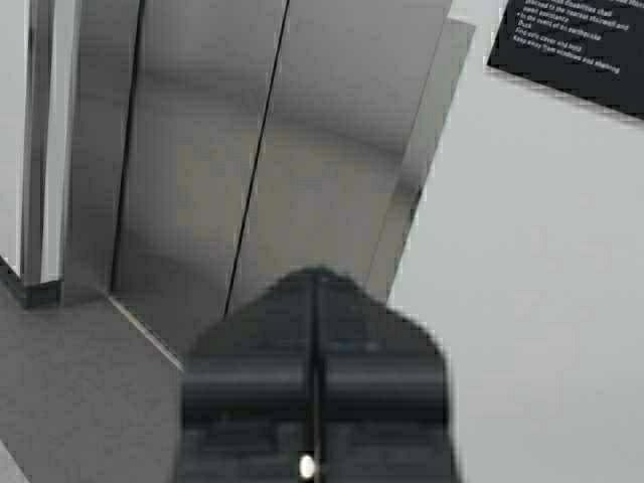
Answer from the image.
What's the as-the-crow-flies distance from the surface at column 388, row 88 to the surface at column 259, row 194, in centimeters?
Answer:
Around 44.8 centimeters
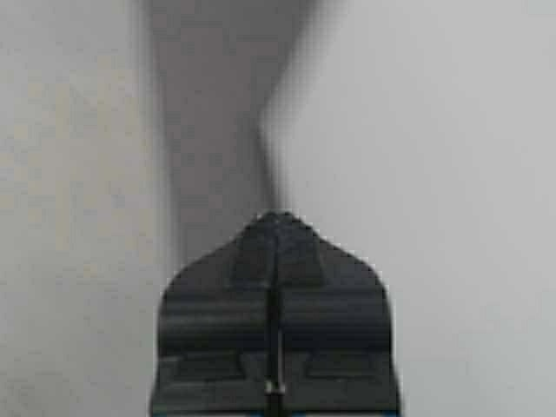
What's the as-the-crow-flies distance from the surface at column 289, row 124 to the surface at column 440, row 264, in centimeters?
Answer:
Around 55.3 centimeters
